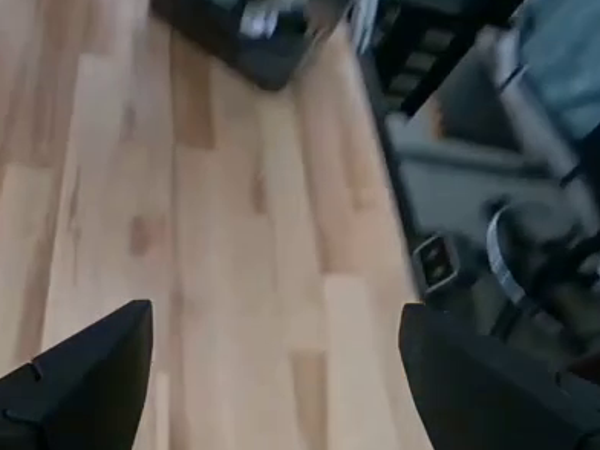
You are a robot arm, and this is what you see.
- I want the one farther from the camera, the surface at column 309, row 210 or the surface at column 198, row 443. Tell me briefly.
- The surface at column 309, row 210 is the farther one.
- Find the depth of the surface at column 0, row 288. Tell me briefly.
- Close to 12.9 in.
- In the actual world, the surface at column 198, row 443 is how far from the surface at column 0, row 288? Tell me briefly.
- Approximately 7.0 in.
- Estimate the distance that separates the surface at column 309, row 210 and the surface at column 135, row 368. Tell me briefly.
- Straight line: 15.5 in.
